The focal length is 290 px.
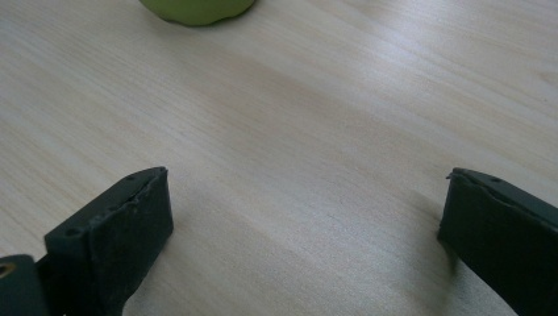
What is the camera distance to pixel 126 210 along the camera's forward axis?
0.209ft

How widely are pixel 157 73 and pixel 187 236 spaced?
7.7 cm

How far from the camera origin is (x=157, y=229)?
7.7 centimetres

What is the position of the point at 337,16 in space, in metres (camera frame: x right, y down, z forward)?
(0.031, -0.074, 0.149)

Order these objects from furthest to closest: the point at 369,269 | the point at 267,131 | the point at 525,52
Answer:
1. the point at 525,52
2. the point at 267,131
3. the point at 369,269

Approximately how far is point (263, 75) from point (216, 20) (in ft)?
0.131

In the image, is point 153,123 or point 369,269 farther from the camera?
point 153,123

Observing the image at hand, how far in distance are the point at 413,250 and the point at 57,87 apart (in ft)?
0.529

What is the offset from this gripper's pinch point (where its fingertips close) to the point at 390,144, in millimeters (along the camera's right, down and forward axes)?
(36, -14, 3)

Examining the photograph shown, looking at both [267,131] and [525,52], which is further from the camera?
[525,52]

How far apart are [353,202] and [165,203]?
6.4 cm

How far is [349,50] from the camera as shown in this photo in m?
0.138

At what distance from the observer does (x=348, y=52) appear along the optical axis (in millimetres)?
137

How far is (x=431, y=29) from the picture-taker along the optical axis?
5.71 inches

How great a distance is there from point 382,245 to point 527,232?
0.043 m

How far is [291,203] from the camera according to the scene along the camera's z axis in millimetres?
104

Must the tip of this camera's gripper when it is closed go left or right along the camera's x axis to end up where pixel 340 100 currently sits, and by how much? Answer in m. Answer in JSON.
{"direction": "right", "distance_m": 0.018}

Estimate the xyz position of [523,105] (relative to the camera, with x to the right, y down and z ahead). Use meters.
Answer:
(0.108, -0.023, 0.125)

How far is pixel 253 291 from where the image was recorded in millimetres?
91

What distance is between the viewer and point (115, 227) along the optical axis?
6.0 centimetres

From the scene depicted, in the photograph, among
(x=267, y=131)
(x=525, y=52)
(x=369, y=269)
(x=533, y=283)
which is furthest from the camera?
(x=525, y=52)

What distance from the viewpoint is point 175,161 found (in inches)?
4.38

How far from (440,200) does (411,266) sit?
28 mm

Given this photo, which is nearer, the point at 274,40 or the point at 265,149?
the point at 265,149

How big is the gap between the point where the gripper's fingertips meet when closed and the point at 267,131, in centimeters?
2.4

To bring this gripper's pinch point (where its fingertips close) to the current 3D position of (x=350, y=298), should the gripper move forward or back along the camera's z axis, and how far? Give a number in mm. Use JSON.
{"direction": "back", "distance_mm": 22}

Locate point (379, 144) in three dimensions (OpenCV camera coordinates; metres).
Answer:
(0.041, -0.006, 0.115)
